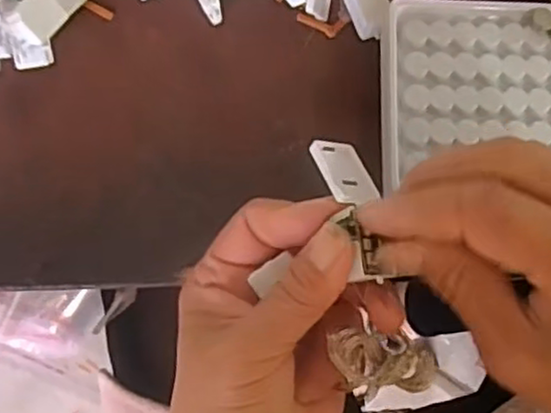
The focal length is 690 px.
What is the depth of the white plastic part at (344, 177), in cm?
25.6
